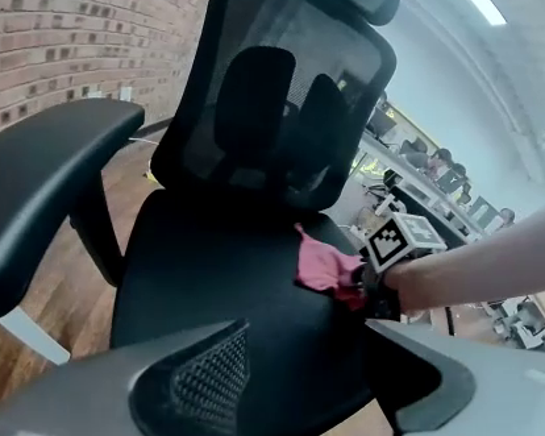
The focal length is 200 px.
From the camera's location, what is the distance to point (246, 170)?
1.436ft

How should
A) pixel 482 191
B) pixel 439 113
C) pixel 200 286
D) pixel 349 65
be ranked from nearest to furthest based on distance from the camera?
pixel 200 286 < pixel 349 65 < pixel 439 113 < pixel 482 191

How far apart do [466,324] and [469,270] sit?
2.683m

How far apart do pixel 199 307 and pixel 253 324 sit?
0.075 meters

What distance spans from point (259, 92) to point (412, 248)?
0.387 m

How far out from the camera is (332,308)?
0.313 metres

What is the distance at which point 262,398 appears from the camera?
18.0cm

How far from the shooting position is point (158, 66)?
111.3 centimetres

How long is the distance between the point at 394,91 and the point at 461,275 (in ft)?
10.772

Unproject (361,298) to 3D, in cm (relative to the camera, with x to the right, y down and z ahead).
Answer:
(15.2, 14.1, 30.8)

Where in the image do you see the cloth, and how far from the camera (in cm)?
(325,265), 38.8 cm

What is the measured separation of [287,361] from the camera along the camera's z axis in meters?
0.224

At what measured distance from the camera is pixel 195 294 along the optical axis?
251 millimetres

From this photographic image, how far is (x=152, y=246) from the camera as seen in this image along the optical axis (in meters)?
0.279

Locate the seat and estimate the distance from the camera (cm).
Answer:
[224,279], 28.9 cm

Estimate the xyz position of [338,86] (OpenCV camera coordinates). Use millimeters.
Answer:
(148, -315, 408)

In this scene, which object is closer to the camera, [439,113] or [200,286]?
[200,286]

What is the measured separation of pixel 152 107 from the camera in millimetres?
1315

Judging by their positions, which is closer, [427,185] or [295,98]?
[295,98]
